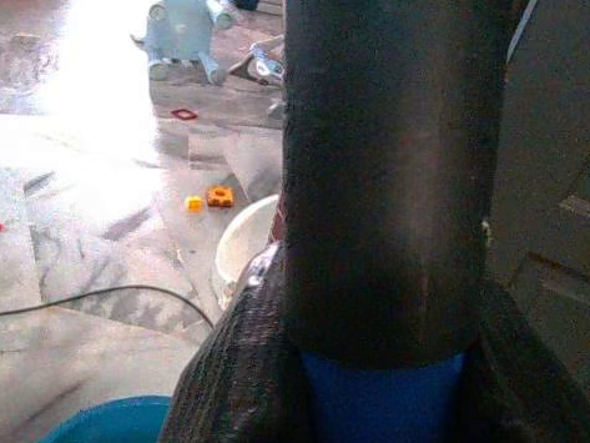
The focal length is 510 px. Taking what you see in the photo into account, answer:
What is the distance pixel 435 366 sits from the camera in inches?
2.37

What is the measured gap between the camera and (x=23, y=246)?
113.7 centimetres

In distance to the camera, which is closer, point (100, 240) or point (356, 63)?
point (356, 63)

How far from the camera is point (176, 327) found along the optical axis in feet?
3.438

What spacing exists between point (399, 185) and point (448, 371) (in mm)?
24

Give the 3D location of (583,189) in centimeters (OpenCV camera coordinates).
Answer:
(31.1, -3.5, 53.2)

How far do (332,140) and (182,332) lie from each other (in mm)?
1036

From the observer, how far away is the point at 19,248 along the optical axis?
1.127 m

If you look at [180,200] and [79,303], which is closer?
[79,303]

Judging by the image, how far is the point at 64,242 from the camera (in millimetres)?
1175

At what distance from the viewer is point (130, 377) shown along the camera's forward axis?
937mm

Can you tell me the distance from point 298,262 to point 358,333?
11mm

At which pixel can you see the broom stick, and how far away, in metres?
[383, 144], 0.056 metres

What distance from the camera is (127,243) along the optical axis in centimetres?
121.6

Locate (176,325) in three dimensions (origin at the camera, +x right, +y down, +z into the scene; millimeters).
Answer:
(-242, 212, 1051)

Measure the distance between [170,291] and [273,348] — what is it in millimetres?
1103

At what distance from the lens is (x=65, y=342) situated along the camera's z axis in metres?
0.966

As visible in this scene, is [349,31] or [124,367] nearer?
[349,31]
